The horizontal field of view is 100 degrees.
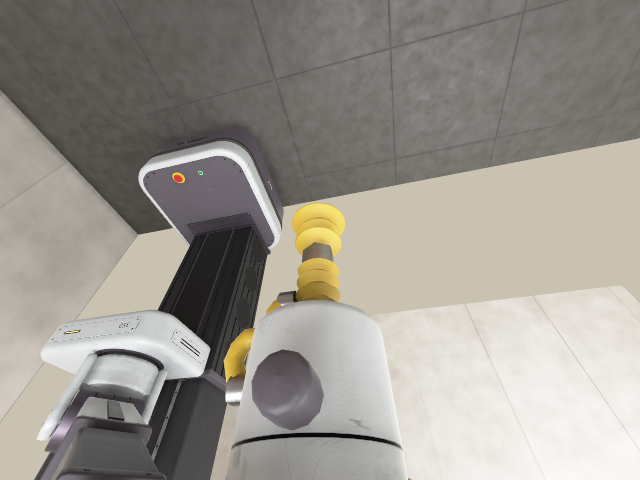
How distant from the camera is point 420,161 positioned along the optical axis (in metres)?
1.297

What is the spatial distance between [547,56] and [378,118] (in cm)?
64.3

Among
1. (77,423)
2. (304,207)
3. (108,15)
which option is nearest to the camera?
(304,207)

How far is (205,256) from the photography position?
3.745ft

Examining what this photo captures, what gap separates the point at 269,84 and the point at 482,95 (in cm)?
87.2

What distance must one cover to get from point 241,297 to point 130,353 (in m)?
0.409

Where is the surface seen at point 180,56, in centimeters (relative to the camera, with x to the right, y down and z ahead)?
(-52.5, -69.1, 100.4)

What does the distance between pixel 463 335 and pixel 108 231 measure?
239.7cm

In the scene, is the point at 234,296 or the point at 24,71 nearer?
the point at 234,296

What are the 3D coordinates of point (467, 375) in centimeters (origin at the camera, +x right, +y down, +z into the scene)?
(99.2, 91.1, 179.2)

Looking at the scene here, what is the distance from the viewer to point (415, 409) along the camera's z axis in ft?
5.654

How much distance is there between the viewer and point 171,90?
1.083m

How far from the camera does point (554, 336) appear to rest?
6.033 feet

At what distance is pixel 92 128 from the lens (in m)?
1.188

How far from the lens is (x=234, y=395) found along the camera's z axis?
75 mm

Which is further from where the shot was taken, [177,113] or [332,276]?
[177,113]

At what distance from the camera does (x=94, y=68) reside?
1031 mm

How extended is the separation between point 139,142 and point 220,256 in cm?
67.6

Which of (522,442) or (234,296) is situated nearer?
(234,296)

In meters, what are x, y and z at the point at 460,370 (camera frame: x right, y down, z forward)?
(0.961, 0.892, 1.822)

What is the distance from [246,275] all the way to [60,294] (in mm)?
850

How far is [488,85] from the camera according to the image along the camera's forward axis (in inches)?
42.15

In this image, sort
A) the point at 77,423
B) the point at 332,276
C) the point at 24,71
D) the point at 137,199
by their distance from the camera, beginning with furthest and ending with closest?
the point at 137,199, the point at 24,71, the point at 77,423, the point at 332,276
